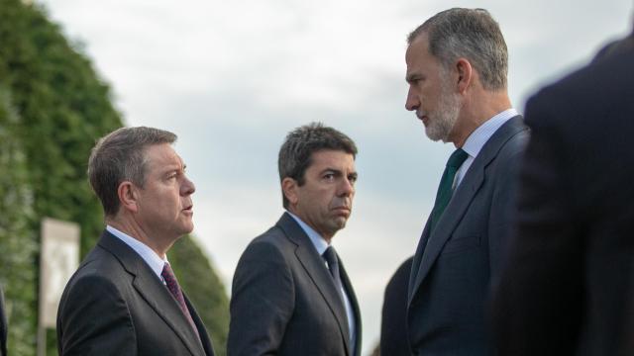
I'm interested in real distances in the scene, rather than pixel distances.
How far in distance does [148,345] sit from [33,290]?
11.8 meters

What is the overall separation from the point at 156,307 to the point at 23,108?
13498 mm

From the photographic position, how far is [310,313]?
5832 mm

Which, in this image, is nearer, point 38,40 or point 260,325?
point 260,325

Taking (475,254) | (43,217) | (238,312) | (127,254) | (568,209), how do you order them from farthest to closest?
(43,217), (238,312), (127,254), (475,254), (568,209)

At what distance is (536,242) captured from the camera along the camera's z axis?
6.79ft

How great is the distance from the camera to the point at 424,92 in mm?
4316

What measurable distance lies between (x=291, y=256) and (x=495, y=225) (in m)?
2.36

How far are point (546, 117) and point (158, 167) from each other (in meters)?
3.41

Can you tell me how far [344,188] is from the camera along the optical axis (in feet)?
21.5

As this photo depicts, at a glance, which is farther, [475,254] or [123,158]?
[123,158]

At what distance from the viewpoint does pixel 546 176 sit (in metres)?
2.04

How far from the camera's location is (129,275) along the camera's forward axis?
15.9 feet

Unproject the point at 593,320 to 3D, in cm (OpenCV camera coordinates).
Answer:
(49, 25, 206)

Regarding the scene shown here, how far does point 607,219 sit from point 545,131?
20 cm

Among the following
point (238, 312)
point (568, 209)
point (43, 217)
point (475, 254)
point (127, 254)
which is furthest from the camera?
point (43, 217)

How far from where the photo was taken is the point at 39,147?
17812 mm

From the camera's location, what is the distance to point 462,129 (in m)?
4.27

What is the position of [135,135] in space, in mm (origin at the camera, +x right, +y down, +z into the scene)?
(-828, -192, 5305)

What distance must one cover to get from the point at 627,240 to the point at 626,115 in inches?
8.6

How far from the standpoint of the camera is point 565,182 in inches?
79.7

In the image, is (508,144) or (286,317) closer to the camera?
(508,144)

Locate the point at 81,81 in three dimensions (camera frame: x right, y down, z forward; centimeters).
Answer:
(-388, -159, 1919)
